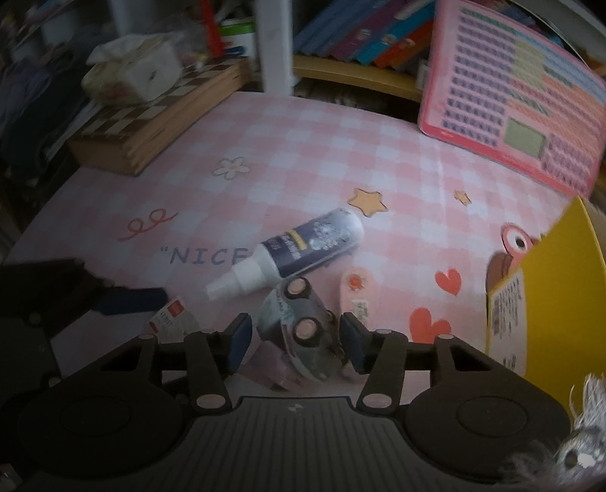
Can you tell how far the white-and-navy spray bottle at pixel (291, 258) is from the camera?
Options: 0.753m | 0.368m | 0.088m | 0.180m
0.180m
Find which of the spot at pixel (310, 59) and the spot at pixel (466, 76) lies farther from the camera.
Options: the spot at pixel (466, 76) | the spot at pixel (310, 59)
the spot at pixel (310, 59)
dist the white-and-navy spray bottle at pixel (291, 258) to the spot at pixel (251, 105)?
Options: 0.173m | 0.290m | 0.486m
0.290m
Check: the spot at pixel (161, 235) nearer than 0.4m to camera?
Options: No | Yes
Yes
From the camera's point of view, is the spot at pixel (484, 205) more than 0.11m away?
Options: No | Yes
Yes
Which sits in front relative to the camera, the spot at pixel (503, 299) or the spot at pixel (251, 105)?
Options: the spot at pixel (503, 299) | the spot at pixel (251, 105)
the spot at pixel (503, 299)
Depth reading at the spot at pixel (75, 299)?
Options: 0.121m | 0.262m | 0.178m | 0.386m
0.121m
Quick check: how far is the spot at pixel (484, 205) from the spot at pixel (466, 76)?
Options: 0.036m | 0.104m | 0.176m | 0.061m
0.176m
